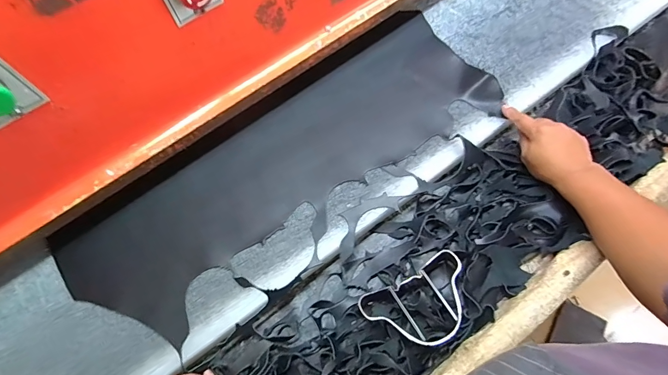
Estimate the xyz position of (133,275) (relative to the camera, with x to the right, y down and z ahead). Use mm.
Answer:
(-276, 122, 501)

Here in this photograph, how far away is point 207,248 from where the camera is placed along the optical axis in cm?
51.1

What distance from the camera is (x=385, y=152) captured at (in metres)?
0.56

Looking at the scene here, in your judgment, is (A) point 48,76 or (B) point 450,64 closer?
(A) point 48,76

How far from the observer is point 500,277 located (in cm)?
47.0

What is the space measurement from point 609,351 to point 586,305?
1.43m

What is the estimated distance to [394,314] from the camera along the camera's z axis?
1.575 ft

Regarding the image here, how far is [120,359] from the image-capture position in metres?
0.46

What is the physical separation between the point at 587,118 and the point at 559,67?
114mm

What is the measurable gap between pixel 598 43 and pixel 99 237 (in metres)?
0.84

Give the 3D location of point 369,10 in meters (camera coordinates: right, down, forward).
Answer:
(0.056, -0.279, 0.589)

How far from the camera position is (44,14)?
33.5 centimetres

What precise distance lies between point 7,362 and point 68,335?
0.257 ft

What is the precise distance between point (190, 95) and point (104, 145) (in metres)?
0.12

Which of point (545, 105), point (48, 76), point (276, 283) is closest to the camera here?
point (48, 76)

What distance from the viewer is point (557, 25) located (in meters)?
0.64

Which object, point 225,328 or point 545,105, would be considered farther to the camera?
point 545,105

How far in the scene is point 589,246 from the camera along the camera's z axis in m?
0.47

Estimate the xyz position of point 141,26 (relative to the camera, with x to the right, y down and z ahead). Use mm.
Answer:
(-205, -172, 400)

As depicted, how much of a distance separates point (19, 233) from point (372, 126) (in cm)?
49.9

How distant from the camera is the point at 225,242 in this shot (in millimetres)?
512

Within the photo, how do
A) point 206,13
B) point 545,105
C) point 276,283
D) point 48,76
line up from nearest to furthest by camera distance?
point 48,76
point 206,13
point 276,283
point 545,105

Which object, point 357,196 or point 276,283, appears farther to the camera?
point 357,196
